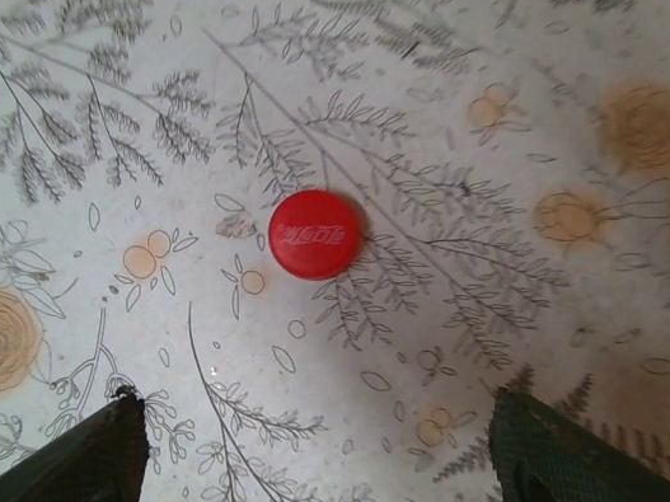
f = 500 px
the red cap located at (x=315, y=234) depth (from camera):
16.0 cm
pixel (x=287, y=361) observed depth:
17.0 cm
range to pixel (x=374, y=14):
17.4 cm
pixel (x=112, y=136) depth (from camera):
17.8 cm
